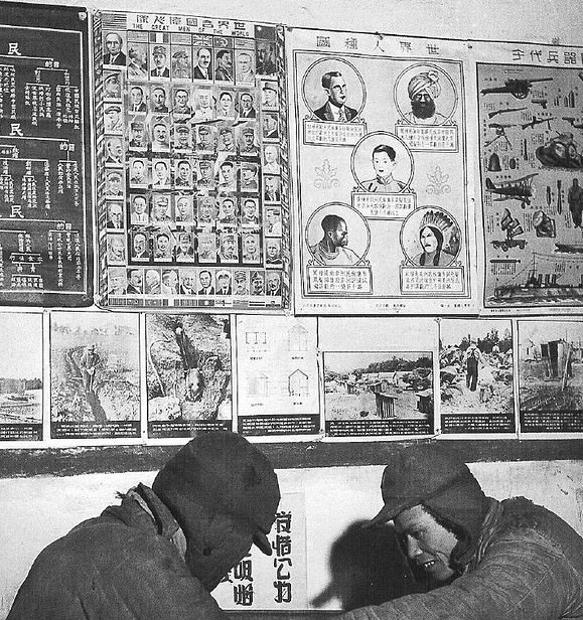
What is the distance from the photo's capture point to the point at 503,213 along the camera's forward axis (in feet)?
13.6

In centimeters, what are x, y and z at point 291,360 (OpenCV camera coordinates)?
(0, 18, 386)

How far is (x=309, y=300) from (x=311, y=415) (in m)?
0.42

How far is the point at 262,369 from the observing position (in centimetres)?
383

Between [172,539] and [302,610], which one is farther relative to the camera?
[302,610]

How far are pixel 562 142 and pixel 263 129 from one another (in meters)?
1.20

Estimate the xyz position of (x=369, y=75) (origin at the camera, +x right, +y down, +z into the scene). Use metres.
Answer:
(0.29, -0.88, 4.09)

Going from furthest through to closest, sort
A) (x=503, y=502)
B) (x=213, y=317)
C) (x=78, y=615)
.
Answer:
(x=213, y=317) → (x=503, y=502) → (x=78, y=615)

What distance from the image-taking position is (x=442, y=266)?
4.05 m

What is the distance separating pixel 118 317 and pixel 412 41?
154 centimetres

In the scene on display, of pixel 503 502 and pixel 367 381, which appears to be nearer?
pixel 503 502

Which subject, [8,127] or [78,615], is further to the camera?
[8,127]

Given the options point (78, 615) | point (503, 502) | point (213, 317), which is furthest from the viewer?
point (213, 317)

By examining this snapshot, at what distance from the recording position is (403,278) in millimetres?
4002

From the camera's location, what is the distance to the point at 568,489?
4061 millimetres

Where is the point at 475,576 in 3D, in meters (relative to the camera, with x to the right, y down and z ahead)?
(0.48, 0.69, 2.74)

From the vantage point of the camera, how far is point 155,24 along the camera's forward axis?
3.88 metres

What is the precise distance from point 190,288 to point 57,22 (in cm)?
102

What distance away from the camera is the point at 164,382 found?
3743 mm

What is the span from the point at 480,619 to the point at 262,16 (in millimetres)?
2378

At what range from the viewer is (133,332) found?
3747 millimetres

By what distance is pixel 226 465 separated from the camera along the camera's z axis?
8.73ft

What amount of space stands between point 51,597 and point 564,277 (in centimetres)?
248
